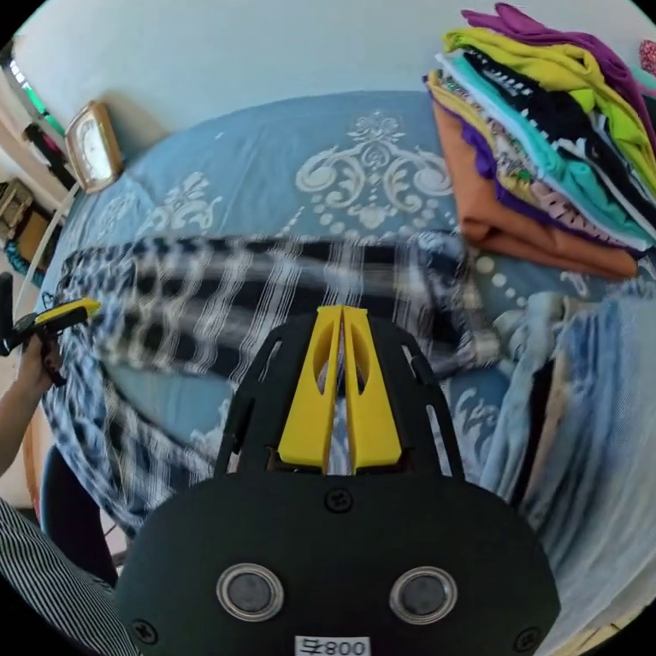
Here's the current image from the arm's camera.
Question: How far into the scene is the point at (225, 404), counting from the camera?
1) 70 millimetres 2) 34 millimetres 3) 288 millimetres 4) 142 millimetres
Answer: 3) 288 millimetres

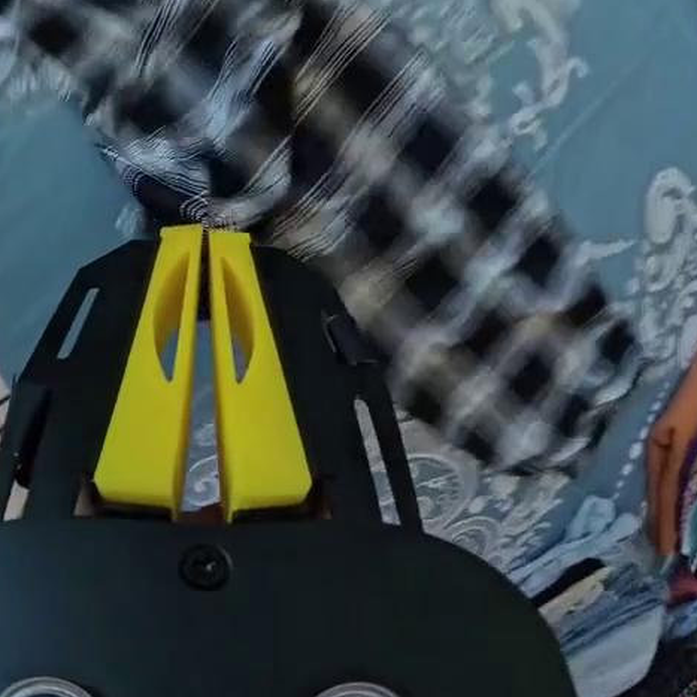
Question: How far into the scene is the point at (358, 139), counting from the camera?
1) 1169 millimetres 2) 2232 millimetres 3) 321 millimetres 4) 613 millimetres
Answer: 3) 321 millimetres

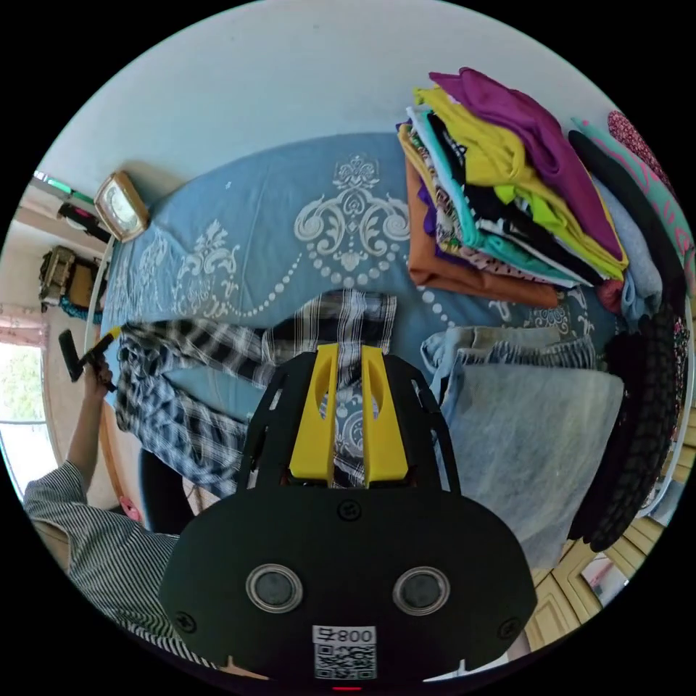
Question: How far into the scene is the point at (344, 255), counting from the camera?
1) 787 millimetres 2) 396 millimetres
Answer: 2) 396 millimetres

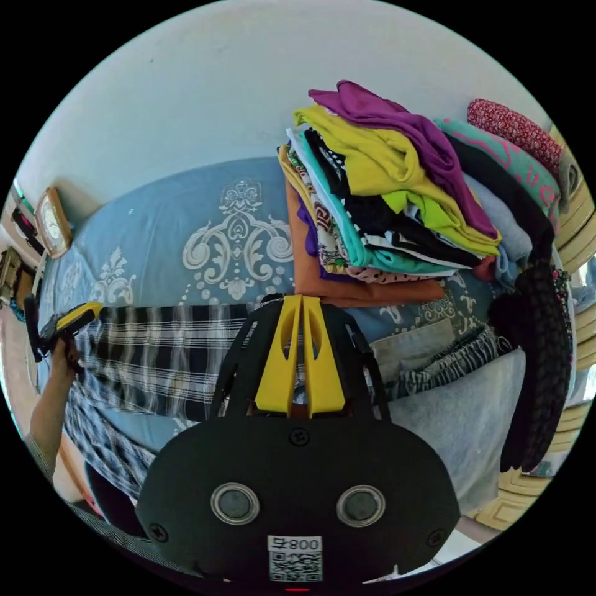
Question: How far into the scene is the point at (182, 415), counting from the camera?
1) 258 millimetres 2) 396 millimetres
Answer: 1) 258 millimetres

